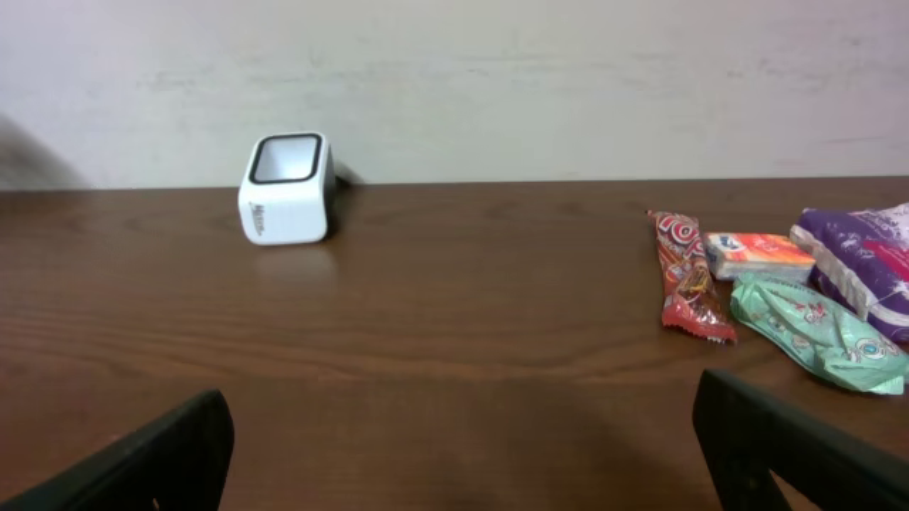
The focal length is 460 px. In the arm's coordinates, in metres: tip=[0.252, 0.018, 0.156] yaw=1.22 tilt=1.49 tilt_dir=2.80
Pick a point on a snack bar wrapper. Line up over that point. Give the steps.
Snack bar wrapper: pixel (838, 347)
Spot straight below the gripper: below the picture
Gap right in the picture ≈ 0.241 m
Gap up in the picture ≈ 0.160 m
Picture right, in the arm's axes = (cos(yaw), sin(yaw)) = (cos(1.22), sin(1.22)) = (0.344, 0.939)
Picture up, in the arm's axes = (-sin(yaw), cos(yaw)) = (-0.939, 0.344)
Move = gap right × picture right + gap up × picture up = 0.241 × (0.344, 0.939) + 0.160 × (-0.939, 0.344) = (-0.067, 0.281) m
Goal = tip + move = (0.252, 0.018) + (-0.067, 0.281) = (0.185, 0.299) m
Length of the move = √((-0.067)² + 0.281²) = 0.289 m
Lined up before moving (within 0.02 m)? 0.289 ≥ 0.02, so no
